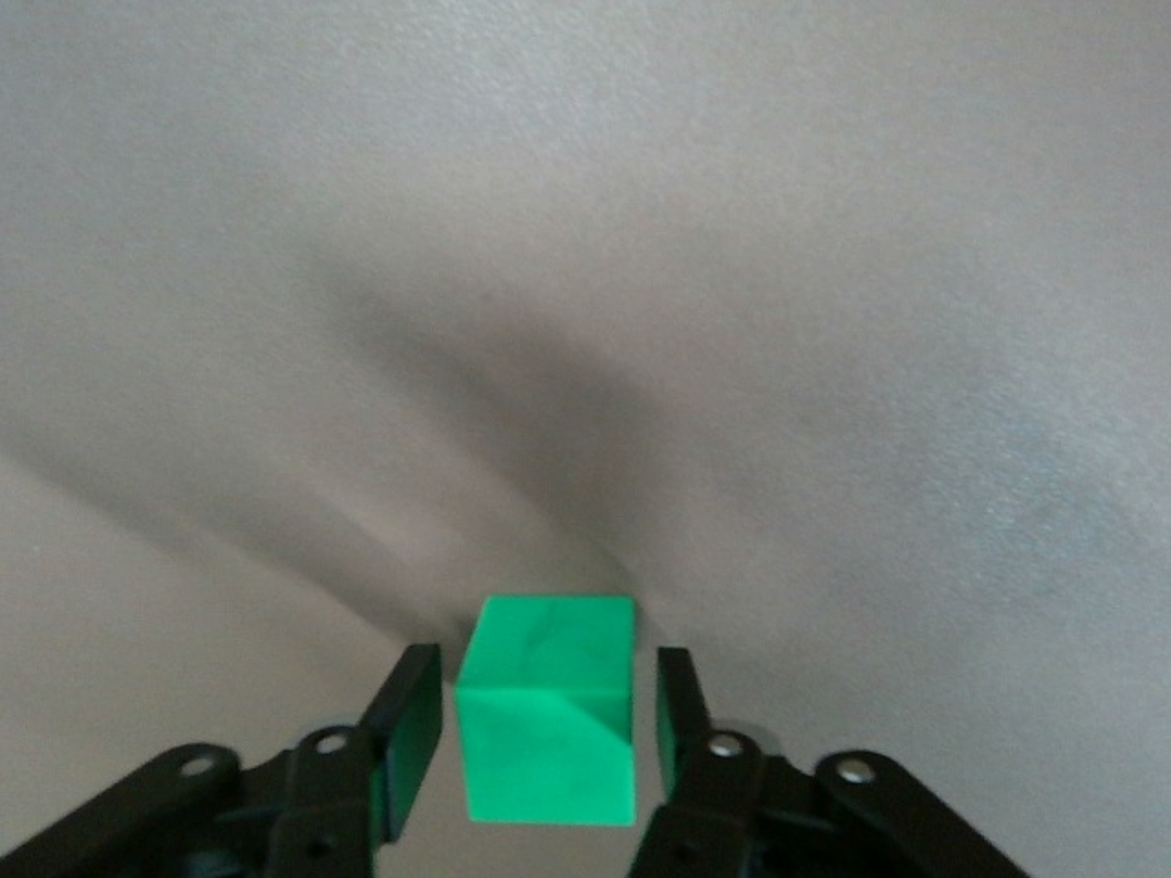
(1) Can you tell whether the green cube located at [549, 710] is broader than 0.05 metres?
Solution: no
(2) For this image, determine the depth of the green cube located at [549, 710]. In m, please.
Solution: 0.133 metres
